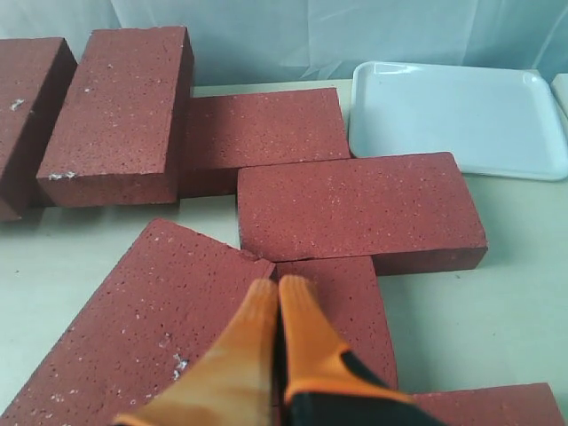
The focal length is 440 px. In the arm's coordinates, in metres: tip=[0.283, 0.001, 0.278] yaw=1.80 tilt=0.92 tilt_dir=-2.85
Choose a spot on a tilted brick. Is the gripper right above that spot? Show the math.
Tilted brick: pixel (146, 328)
Spot straight below the gripper: (299, 422)
Offset right in the picture ≈ -0.110 m
Offset up in the picture ≈ 0.051 m
Picture right, in the arm's axes = (cos(yaw), sin(yaw)) = (cos(1.80), sin(1.80)) = (-0.227, 0.974)
Picture up, in the arm's axes = (-sin(yaw), cos(yaw)) = (-0.974, -0.227)
Move = offset right · picture right + offset up · picture up = -0.110 · (-0.227, 0.974) + 0.051 · (-0.974, -0.227) = (-0.025, -0.119) m
Target = tip + move = (0.283, 0.001) + (-0.025, -0.119) = (0.258, -0.118) m
Length of the move = √((-0.025)² + (-0.119)²) = 0.122 m
Lined up (within 0.02 m)? 0.122 ≥ 0.02, so no
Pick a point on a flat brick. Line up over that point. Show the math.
Flat brick: pixel (360, 213)
Spot straight below the gripper: (299, 422)
Offset right in the picture ≈ 0.063 m
Offset up in the picture ≈ 0.179 m
Picture right, in the arm's axes = (cos(yaw), sin(yaw)) = (cos(1.80), sin(1.80)) = (-0.227, 0.974)
Picture up, in the arm's axes = (-sin(yaw), cos(yaw)) = (-0.974, -0.227)
Move = offset right · picture right + offset up · picture up = 0.063 · (-0.227, 0.974) + 0.179 · (-0.974, -0.227) = (-0.189, 0.021) m
Target = tip + move = (0.283, 0.001) + (-0.189, 0.021) = (0.094, 0.022) m
Length of the move = √((-0.189)² + 0.021²) = 0.190 m
Lined up before moving (within 0.02 m)? 0.190 ≥ 0.02, so no
